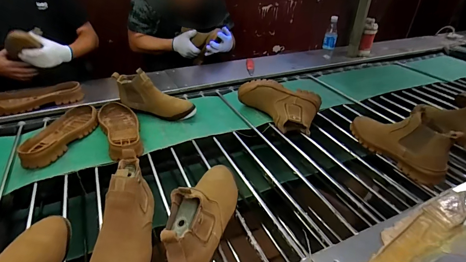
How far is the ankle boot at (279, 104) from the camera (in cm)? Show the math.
Edge pixels: (238, 90), (316, 114)
Real span ≈ 29.0 cm
Span in the image = √((316 − 238)² + (114 − 90)²) = 82 px
Focal length ≈ 280 px
Distance from the camera = focal length × real span / span in the image = 280 × 29.0 / 82 = 99.0 cm
